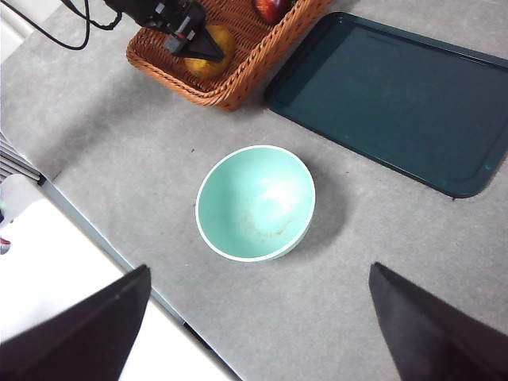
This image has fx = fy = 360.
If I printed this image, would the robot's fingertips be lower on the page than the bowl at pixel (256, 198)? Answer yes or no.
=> Yes.
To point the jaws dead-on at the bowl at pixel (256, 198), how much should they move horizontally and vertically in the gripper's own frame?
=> Move 0.4cm to the left and 8.2cm down.
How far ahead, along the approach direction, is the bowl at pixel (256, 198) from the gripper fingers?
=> That'd be 26.6cm.
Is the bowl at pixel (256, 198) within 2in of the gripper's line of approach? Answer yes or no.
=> No.
